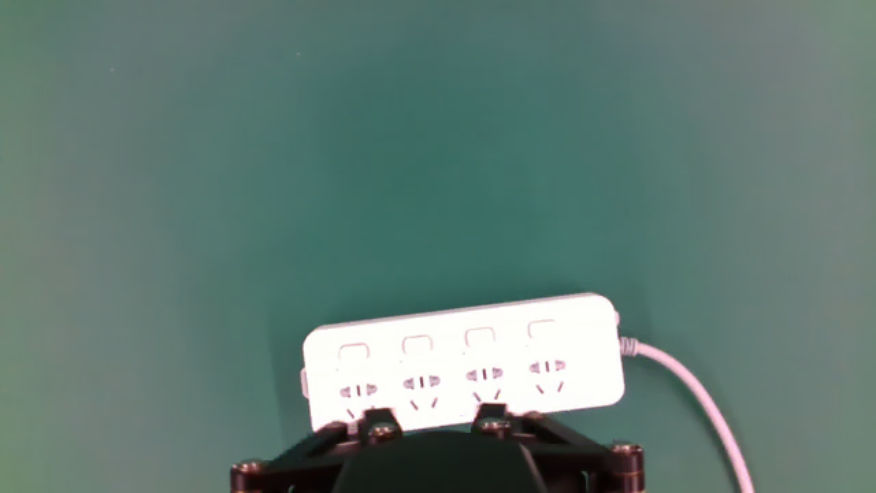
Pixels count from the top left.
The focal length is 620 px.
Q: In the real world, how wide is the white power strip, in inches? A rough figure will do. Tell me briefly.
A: Best guess: 3 inches.
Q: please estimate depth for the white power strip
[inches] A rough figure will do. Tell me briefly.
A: 16 inches or so.
